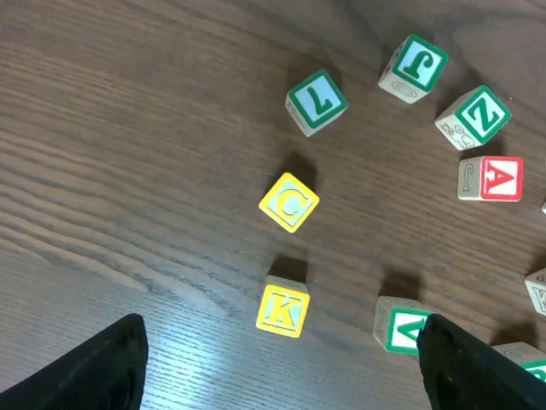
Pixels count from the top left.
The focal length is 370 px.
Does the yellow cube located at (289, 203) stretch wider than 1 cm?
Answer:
yep
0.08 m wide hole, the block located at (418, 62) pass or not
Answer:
yep
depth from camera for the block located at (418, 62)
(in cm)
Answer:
about 24.5 cm
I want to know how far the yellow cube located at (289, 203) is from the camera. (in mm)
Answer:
about 243 mm
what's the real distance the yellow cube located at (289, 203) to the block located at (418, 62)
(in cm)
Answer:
about 12.7 cm
